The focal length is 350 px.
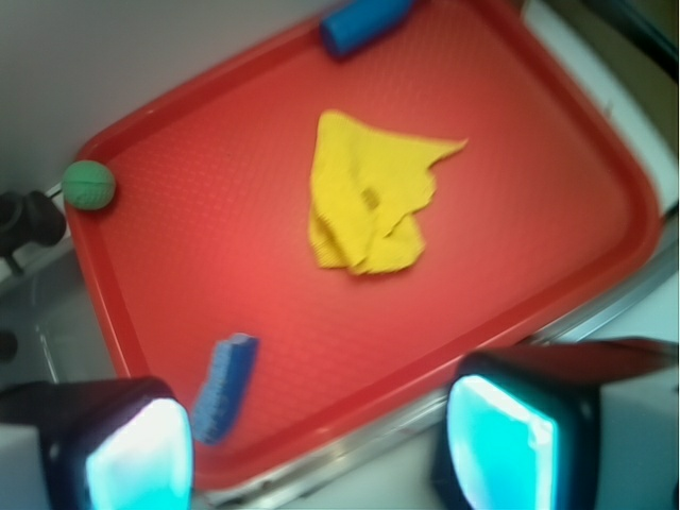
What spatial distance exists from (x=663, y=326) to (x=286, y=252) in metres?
0.293

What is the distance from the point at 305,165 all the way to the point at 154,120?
0.526ft

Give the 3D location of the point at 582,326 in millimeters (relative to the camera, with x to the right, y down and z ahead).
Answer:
(187, 48, 241)

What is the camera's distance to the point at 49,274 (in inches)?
12.29

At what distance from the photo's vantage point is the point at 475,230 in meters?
0.263

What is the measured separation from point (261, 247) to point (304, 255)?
1.40 inches

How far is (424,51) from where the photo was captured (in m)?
0.295

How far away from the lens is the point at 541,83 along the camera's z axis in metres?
0.287

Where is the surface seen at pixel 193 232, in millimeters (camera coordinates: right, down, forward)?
(-108, -23, 291)

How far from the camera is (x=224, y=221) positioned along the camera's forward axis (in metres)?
0.290

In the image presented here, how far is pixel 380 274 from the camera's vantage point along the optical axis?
0.872 feet

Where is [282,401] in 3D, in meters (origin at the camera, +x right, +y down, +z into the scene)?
(-0.030, 0.105, 0.259)

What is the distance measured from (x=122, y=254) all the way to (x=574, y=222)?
1.217 ft

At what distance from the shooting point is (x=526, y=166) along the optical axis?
0.267 meters

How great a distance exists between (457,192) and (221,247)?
19.3cm

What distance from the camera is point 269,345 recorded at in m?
0.268

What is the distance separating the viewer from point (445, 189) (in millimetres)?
273

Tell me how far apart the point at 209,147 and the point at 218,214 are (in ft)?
0.202
